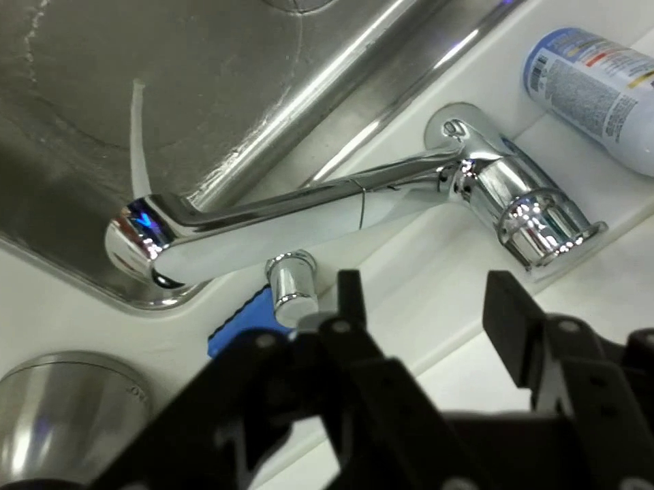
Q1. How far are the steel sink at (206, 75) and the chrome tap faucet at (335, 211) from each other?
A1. 11.3 in

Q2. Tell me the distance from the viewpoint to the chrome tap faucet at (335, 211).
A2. 12.7 in

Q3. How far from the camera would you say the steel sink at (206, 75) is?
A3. 20.7 in

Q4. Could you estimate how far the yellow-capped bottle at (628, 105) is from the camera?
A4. 12.3 in

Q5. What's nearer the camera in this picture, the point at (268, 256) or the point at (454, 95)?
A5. the point at (268, 256)

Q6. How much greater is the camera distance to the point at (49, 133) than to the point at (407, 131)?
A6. 3.4 in

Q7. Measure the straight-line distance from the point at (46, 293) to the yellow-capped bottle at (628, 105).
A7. 20.2 in

